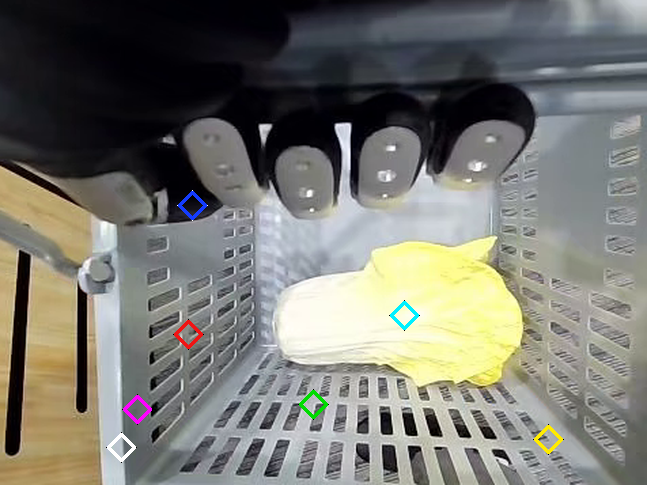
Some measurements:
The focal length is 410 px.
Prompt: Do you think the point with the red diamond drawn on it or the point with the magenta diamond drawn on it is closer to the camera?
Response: The point with the magenta diamond drawn on it

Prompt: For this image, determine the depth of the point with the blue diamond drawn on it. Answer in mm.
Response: 104 mm

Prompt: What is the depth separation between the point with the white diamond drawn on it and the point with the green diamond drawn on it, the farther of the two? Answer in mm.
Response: 81 mm

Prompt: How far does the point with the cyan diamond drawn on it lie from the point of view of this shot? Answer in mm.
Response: 326 mm

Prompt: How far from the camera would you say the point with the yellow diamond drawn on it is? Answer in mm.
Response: 248 mm

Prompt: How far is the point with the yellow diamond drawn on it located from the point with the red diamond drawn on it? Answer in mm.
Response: 223 mm

